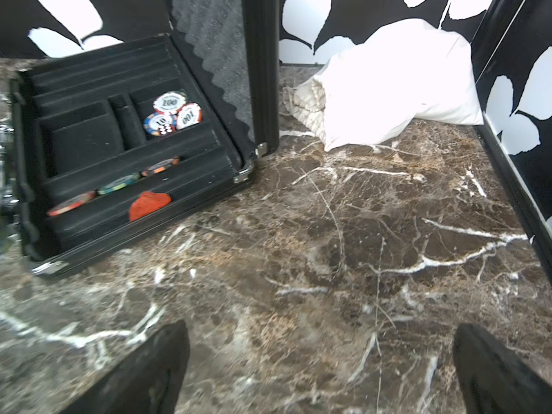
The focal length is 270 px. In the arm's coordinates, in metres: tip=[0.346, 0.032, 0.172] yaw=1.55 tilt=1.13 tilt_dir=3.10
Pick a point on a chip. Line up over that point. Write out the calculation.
Chip: at (72, 203)
Going straight down, the gripper lands at: (311, 377)
Error right in the picture ≈ -0.237 m
Error up in the picture ≈ 0.126 m
Picture right, in the arm's axes = (cos(yaw), sin(yaw)) = (cos(1.55), sin(1.55)) = (0.021, 1.000)
Picture up, in the arm's axes = (-sin(yaw), cos(yaw)) = (-1.000, 0.021)
Move = error right * picture right + error up * picture up = -0.237 * (0.021, 1.000) + 0.126 * (-1.000, 0.021) = (-0.131, -0.234) m
Target = tip + move = (0.346, 0.032) + (-0.131, -0.234) = (0.215, -0.202) m
Distance to move = sqrt((-0.131)^2 + (-0.234)^2) = 0.268 m
Lined up before the move (within 0.02 m)? 0.268 >= 0.02, so no
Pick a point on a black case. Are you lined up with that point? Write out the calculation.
Black case: at (82, 100)
Going straight down, the gripper lands at: (311, 377)
Error right in the picture ≈ -0.310 m
Error up in the picture ≈ 0.278 m
Picture right, in the arm's axes = (cos(yaw), sin(yaw)) = (cos(1.55), sin(1.55)) = (0.021, 1.000)
Picture up, in the arm's axes = (-sin(yaw), cos(yaw)) = (-1.000, 0.021)
Move = error right * picture right + error up * picture up = -0.310 * (0.021, 1.000) + 0.278 * (-1.000, 0.021) = (-0.285, -0.304) m
Target = tip + move = (0.346, 0.032) + (-0.285, -0.304) = (0.061, -0.272) m
Distance to move = sqrt((-0.285)^2 + (-0.304)^2) = 0.417 m
Lined up (within 0.02 m)? 0.417 >= 0.02, so no
